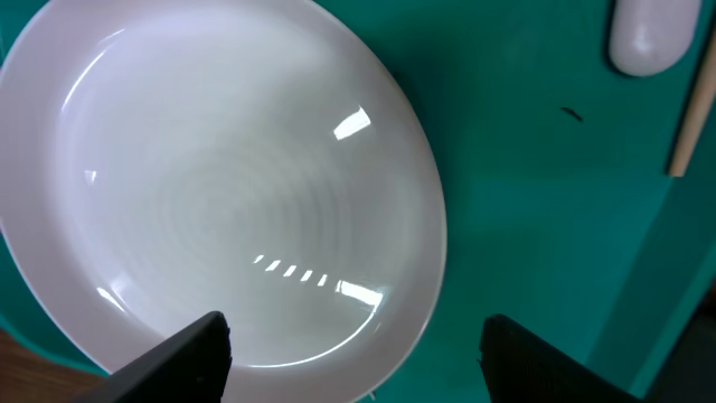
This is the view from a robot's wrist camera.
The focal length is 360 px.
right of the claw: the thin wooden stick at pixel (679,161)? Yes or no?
yes
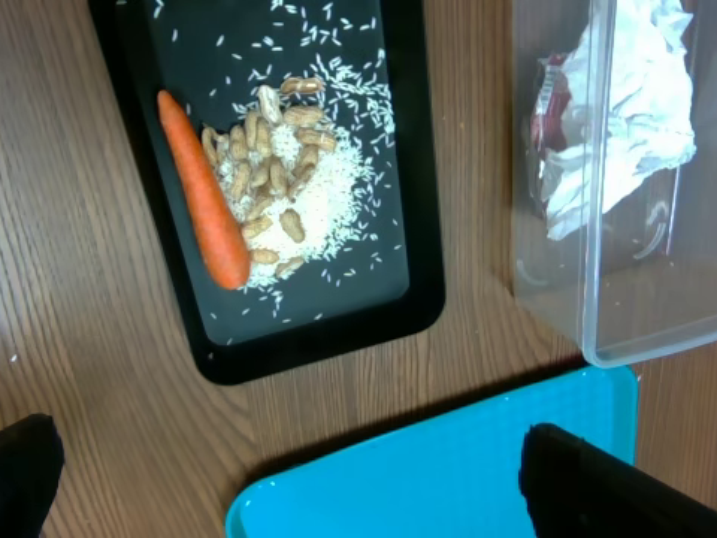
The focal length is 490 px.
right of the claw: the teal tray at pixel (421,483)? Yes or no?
yes
